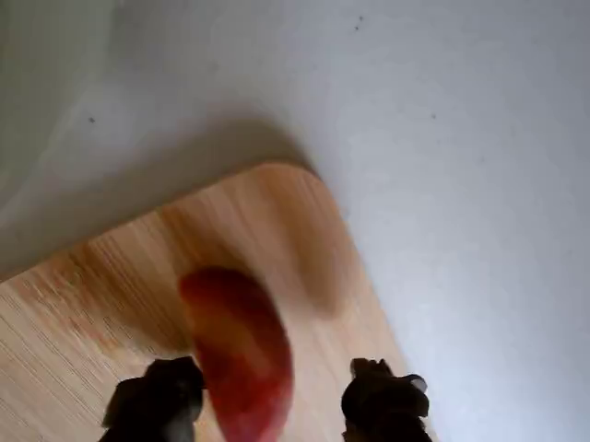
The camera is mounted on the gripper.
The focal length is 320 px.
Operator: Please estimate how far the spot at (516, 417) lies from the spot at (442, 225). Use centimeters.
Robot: 14.3 cm
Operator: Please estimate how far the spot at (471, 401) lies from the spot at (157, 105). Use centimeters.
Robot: 20.7 cm
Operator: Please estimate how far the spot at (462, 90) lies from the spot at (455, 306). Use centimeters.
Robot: 9.1 cm
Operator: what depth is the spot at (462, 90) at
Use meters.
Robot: 0.109 m
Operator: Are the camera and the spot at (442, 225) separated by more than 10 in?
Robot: Nope
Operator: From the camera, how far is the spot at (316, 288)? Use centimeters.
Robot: 13.2 cm
